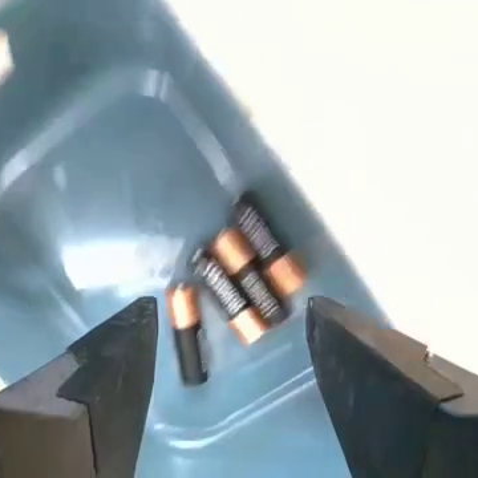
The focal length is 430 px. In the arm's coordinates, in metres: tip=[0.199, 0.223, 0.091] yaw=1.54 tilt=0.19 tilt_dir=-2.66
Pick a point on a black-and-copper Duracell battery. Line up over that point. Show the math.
Black-and-copper Duracell battery: pixel (183, 296)
Where the gripper would land: (240, 249)
Offset right in the picture ≈ -0.026 m
Offset up in the picture ≈ -0.025 m
Picture right, in the arm's axes = (cos(yaw), sin(yaw)) = (cos(1.54), sin(1.54)) = (0.031, 1.000)
Picture up, in the arm's axes = (-sin(yaw), cos(yaw)) = (-1.000, 0.031)
Move = offset right * picture right + offset up * picture up = -0.026 * (0.031, 1.000) + (-0.025) * (-1.000, 0.031) = (0.024, -0.027) m
Target = tip + move = (0.199, 0.223) + (0.024, -0.027) = (0.223, 0.196) m
Distance to move = sqrt(0.024^2 + (-0.027)^2) = 0.036 m
Already lined up (within 0.02 m)? 0.036 >= 0.02, so no
